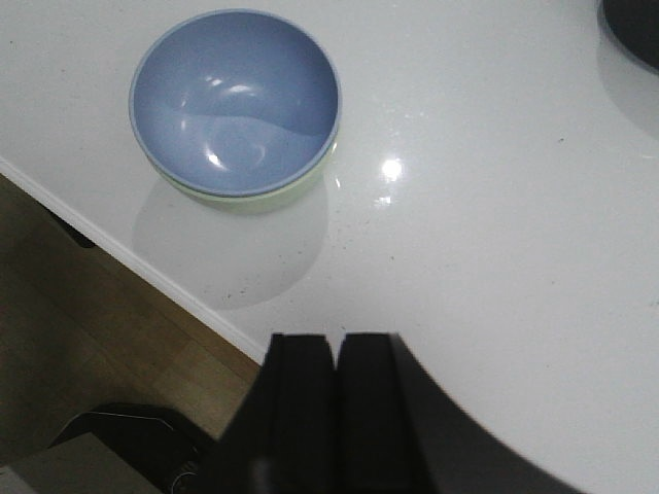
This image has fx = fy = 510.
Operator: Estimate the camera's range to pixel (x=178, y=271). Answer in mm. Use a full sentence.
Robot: From the viewpoint of this photo, pixel (x=178, y=271) is 353 millimeters away.
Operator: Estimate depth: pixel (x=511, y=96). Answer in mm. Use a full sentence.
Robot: Looking through the camera, pixel (x=511, y=96) is about 417 millimeters away.
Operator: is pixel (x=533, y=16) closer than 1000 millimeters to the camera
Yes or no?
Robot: yes
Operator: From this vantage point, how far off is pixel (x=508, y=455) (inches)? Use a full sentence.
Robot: Measured from the camera, pixel (x=508, y=455) is 2.9 inches away.
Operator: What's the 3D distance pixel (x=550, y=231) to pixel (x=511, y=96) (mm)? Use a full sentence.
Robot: Pixel (x=511, y=96) lies at a distance from pixel (x=550, y=231) of about 123 millimeters.
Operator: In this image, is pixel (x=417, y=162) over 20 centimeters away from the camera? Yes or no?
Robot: yes
